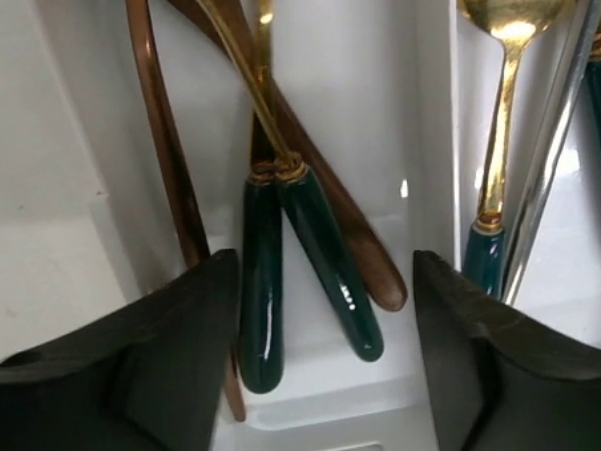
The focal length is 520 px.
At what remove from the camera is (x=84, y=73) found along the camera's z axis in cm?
11.9

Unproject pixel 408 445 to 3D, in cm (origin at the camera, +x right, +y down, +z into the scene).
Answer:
(4.1, 8.3, 19.7)

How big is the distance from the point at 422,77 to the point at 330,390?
0.123 metres

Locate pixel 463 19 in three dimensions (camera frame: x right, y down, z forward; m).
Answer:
(0.042, -0.053, 0.129)

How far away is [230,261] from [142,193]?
2.9 cm

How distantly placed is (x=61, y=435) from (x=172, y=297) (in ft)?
0.154

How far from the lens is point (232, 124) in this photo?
0.143 meters

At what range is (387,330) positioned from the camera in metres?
0.185

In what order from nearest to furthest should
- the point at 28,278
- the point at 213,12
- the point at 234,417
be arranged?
the point at 213,12, the point at 28,278, the point at 234,417

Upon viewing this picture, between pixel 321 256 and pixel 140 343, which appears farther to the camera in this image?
pixel 321 256

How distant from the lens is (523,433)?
0.193 ft

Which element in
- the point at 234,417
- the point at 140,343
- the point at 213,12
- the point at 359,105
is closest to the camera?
the point at 140,343

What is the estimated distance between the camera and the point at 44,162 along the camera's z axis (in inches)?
6.01

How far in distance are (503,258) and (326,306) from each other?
6.0 cm

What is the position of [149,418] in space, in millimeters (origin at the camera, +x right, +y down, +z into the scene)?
(-24, 31, 88)

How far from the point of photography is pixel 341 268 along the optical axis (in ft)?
0.506

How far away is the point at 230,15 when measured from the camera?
12.1 cm

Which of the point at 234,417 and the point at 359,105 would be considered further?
the point at 234,417

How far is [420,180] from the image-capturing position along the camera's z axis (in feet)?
0.505

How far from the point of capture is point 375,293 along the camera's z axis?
16.6 centimetres

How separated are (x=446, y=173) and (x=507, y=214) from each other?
0.036 m

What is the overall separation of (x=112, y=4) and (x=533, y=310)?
0.166 metres
